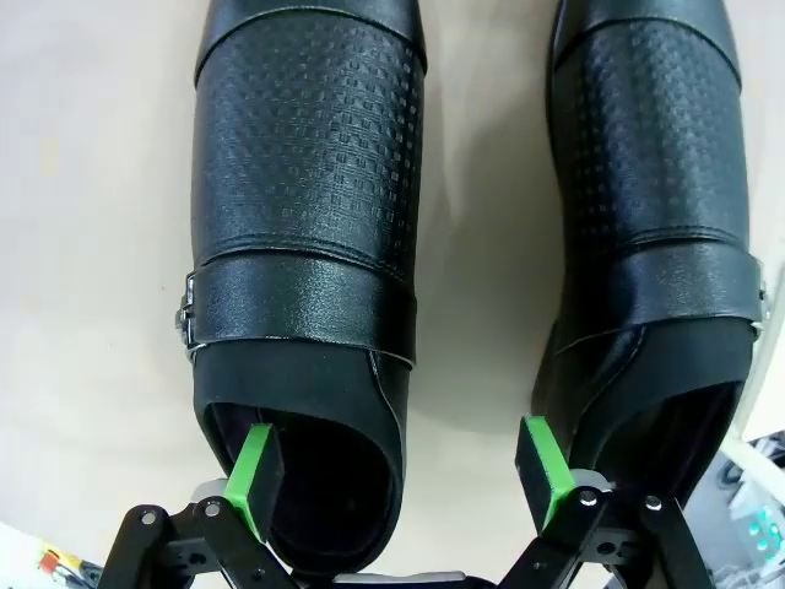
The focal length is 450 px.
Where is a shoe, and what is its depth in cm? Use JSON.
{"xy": [298, 312], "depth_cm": 11.3}
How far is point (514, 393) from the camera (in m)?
0.225
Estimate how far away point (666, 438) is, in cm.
15.5
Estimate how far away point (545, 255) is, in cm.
18.9
